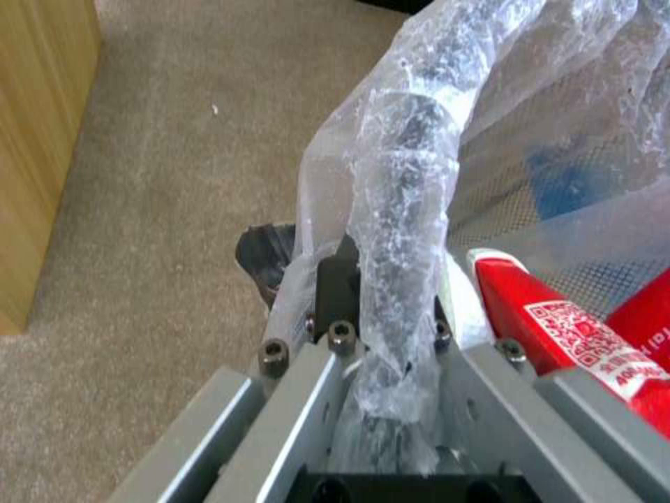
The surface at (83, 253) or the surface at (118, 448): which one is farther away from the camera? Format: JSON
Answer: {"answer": "surface at (83, 253)"}
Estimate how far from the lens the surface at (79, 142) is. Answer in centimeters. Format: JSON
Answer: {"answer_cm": 48.9}
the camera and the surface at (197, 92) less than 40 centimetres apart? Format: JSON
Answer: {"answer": false}
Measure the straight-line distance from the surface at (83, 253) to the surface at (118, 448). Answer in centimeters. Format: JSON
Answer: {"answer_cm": 19.1}
